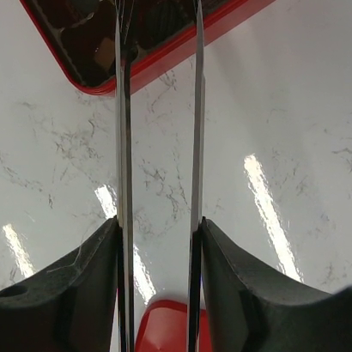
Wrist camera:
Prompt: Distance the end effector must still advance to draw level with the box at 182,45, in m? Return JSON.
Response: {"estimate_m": 0.113}

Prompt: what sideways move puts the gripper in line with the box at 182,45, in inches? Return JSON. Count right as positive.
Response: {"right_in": 0.6}

